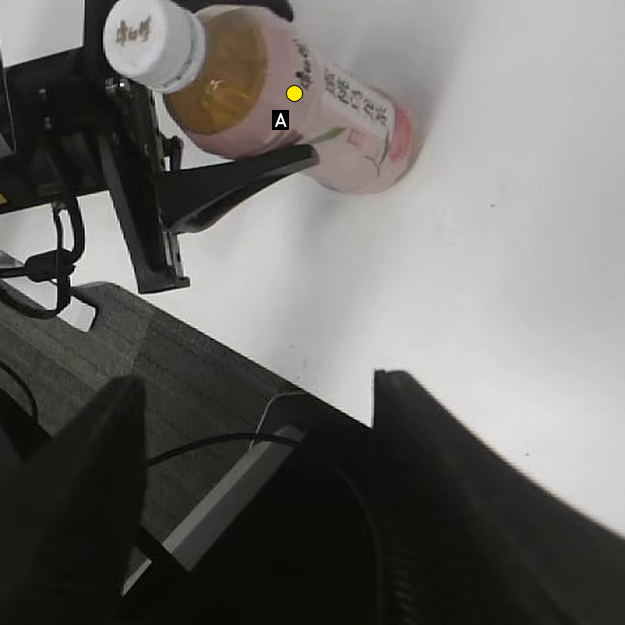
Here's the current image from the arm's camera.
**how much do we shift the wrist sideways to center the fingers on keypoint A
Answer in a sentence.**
The horizontal offset in the image from the tool tip to keypoint A is 2.0 cm right.

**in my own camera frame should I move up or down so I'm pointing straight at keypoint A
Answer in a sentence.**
In the gripper's camera frame, the direction toward keypoint A is up.

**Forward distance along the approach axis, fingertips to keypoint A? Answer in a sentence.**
The fingertips would come level with keypoint A after a forward move of 19.6 cm.

